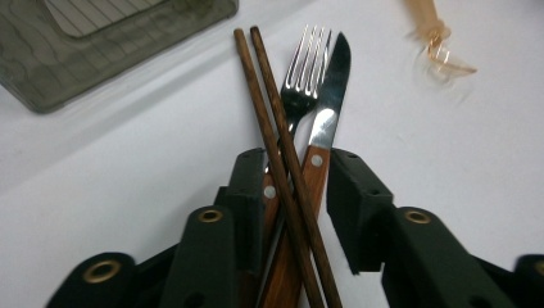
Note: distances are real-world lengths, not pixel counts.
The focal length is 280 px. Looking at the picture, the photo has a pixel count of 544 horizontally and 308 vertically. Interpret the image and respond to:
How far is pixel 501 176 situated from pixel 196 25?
0.693 ft

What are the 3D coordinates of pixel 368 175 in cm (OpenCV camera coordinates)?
(2.9, 0.6, 8.5)

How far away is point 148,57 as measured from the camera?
176mm

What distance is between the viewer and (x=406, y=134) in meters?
0.169

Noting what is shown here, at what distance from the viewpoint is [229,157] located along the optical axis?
0.151 meters

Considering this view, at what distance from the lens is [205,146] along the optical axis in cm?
15.3

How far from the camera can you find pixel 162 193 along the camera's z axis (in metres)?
0.138

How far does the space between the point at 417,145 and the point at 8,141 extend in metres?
0.225

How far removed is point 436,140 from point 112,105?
0.637ft

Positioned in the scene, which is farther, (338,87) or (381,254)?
(338,87)

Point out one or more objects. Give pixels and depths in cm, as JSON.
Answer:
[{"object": "knife", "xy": [329, 107], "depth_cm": 16.8}, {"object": "fork", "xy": [299, 82], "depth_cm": 17.8}]

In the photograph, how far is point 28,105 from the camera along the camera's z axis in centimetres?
14.7

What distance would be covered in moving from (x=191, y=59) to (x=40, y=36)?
0.257 ft

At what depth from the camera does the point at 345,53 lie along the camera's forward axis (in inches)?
7.69

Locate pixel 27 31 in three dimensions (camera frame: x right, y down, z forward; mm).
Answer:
(-106, -53, 121)

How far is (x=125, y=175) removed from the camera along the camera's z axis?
141 millimetres

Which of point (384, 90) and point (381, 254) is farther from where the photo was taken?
point (384, 90)

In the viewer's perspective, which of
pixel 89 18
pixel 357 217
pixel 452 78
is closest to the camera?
pixel 357 217
